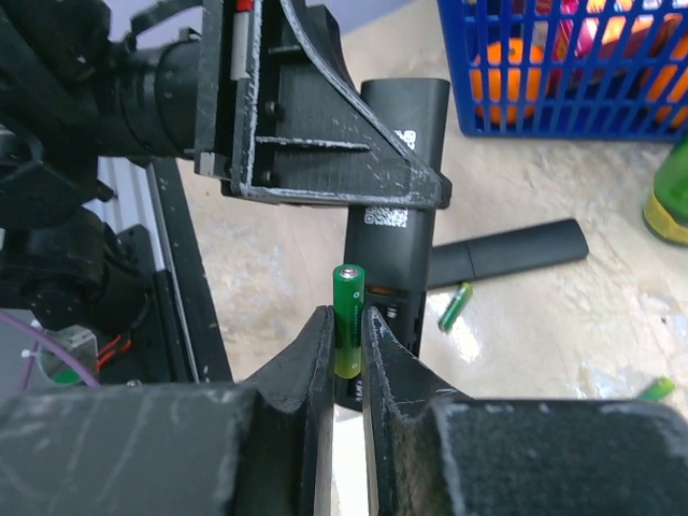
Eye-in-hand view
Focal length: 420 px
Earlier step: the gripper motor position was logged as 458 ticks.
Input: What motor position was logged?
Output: 458 ticks.
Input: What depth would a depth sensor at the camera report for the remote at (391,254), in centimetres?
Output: The remote at (391,254) sits 18.3 centimetres from the camera.
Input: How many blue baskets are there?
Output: There is one blue basket.
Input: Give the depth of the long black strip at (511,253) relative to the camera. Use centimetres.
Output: Measured from the camera, the long black strip at (511,253) is 35.7 centimetres away.
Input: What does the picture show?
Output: A robot gripper holds a small green battery near a black remote held by another gripper, above a pale surface with a few other items.
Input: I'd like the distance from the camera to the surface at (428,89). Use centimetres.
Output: The surface at (428,89) is at a depth of 17.4 centimetres.
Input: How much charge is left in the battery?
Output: I can't tell the battery's charge from the photo.
